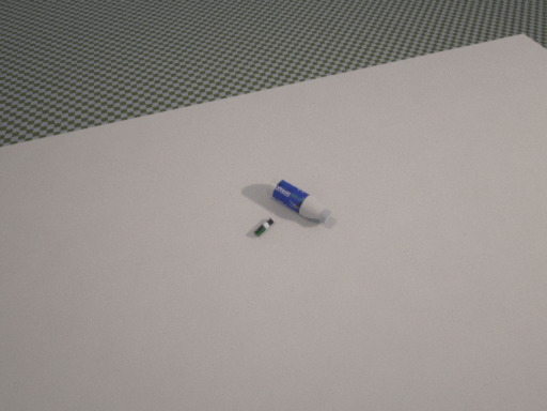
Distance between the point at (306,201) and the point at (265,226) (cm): 10
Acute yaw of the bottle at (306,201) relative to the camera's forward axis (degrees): 53
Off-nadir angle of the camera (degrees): 33
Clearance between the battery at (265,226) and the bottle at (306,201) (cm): 4
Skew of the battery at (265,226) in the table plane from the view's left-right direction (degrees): 47
